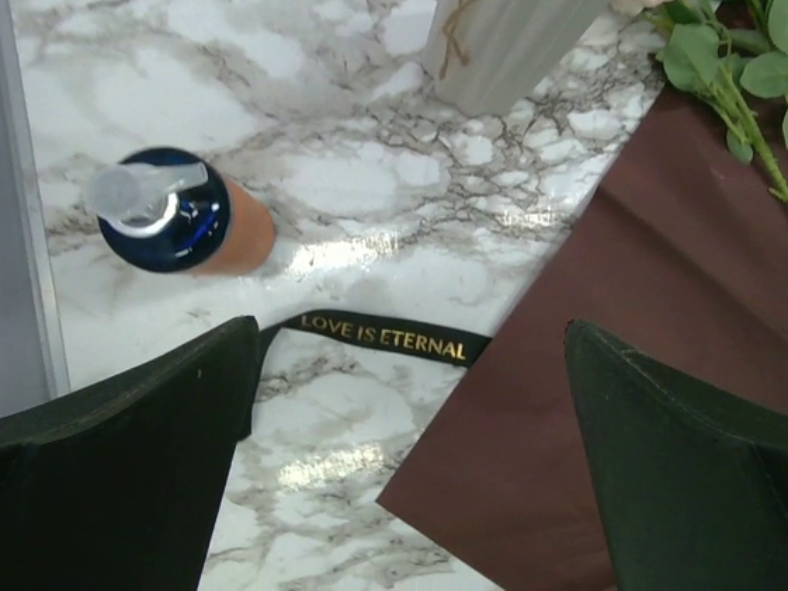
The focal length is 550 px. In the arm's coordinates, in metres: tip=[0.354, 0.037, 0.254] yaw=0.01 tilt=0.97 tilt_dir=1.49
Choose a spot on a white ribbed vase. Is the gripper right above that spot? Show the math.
White ribbed vase: pixel (510, 35)
Where the gripper would land: (382, 320)
Gap right in the image ≈ 0.057 m
Gap up in the image ≈ 0.137 m
Image right, in the arm's axes = (cos(yaw), sin(yaw)) = (cos(0.01), sin(0.01)) = (1.000, 0.010)
Image up, in the arm's axes = (-sin(yaw), cos(yaw)) = (-0.010, 1.000)
Move = gap right × image right + gap up × image up = 0.057 × (1.000, 0.010) + 0.137 × (-0.010, 1.000) = (0.056, 0.138) m
Goal = tip + move = (0.354, 0.037) + (0.056, 0.138) = (0.410, 0.175) m
Length of the move = √(0.056² + 0.138²) = 0.149 m
Lined up (within 0.02 m)? 0.149 ≥ 0.02, so no
